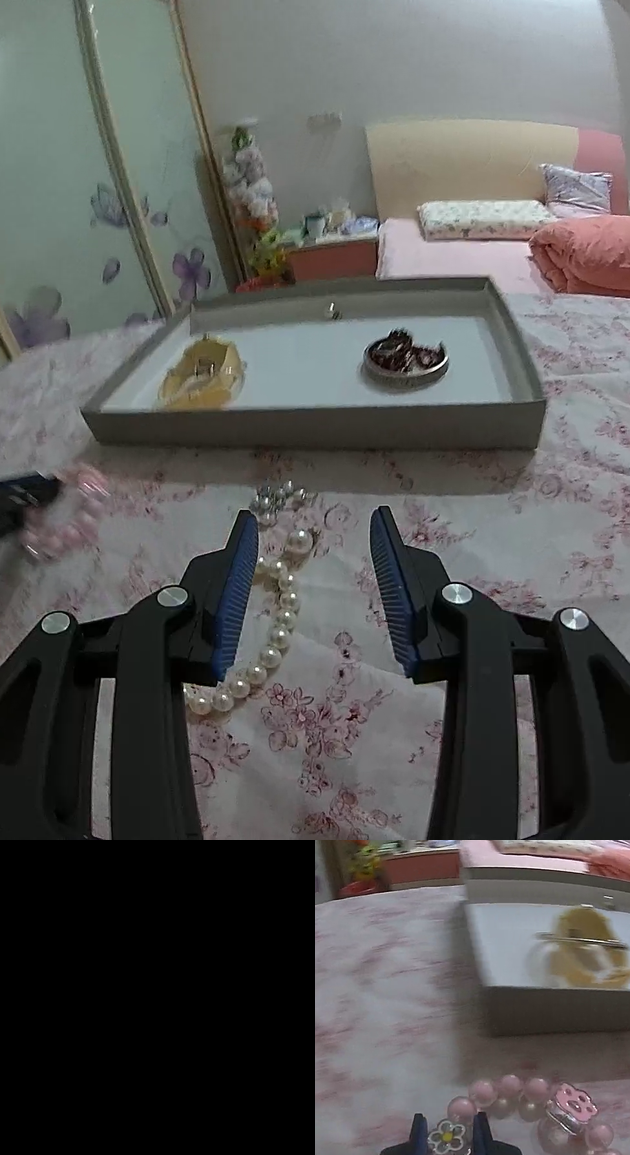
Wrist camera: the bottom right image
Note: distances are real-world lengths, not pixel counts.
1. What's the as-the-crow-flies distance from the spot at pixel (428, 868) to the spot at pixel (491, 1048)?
Roughly 178.7 cm
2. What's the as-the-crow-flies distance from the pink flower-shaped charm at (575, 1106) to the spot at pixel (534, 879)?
Roughly 25.0 cm
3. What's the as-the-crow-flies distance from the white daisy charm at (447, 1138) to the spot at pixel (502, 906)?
Roughly 23.8 cm
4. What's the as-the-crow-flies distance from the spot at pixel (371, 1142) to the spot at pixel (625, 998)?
Roughly 14.5 cm
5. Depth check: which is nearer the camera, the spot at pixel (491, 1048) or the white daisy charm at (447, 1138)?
The white daisy charm at (447, 1138)
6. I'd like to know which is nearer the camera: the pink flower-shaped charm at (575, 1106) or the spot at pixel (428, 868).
The pink flower-shaped charm at (575, 1106)
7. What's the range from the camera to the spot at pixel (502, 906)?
Roughly 29.1 cm
